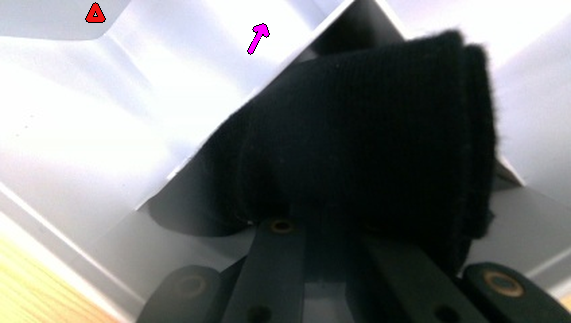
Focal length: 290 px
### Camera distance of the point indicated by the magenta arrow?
The estimated depth of the point indicated by the magenta arrow from the camera is 11.1 cm.

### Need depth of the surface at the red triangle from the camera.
In this image, the depth of the surface at the red triangle is roughly 10.3 cm.

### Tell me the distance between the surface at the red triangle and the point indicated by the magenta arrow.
The surface at the red triangle and the point indicated by the magenta arrow are 6.0 cm apart.

